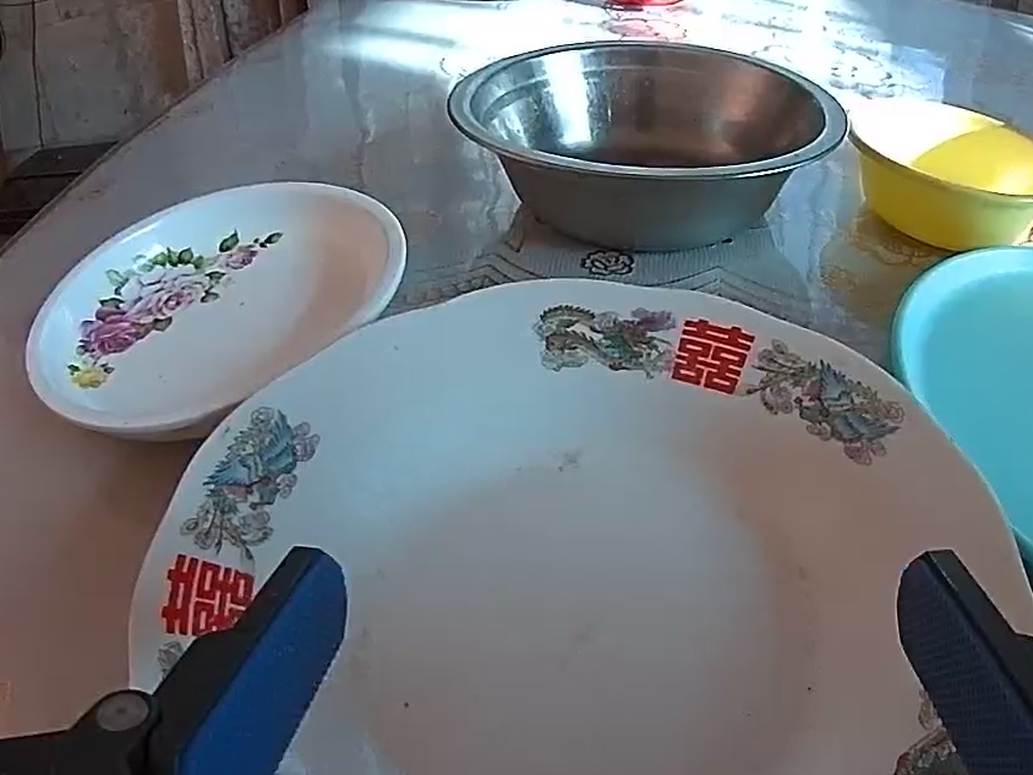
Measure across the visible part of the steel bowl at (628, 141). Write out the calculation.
Real size ~ 13.9 cm
Edge pixels: (484, 146), (836, 146)
Apparent size = 836 - 484 = 352 px
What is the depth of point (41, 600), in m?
0.166
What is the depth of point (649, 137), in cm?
38.4
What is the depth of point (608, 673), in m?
0.162
